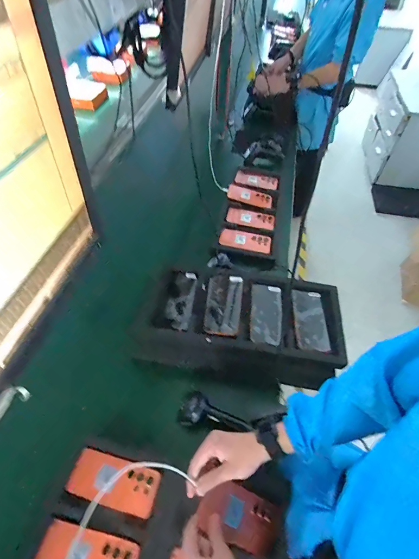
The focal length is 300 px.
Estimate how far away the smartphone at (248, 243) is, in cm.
104.6
